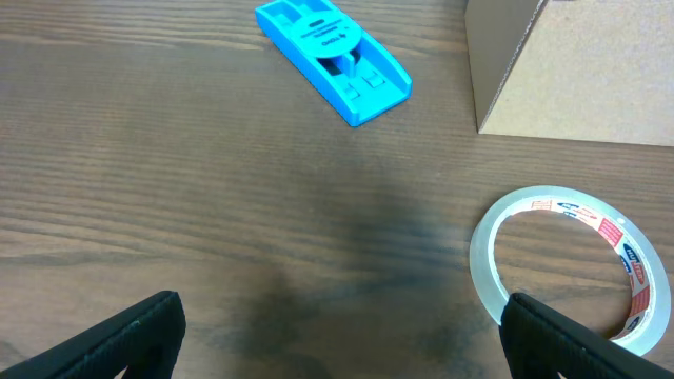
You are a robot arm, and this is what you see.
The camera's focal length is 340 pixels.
The lateral and vertical move bringing the gripper in line with the box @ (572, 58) is 12.0 centimetres right and 5.7 centimetres up.
The tape roll lies at roughly 19.5 centimetres from the camera.
The forward distance from the fingertips along the tool axis to the box is 11.5 centimetres.
For alignment with the tape roll, the direction of travel is right.
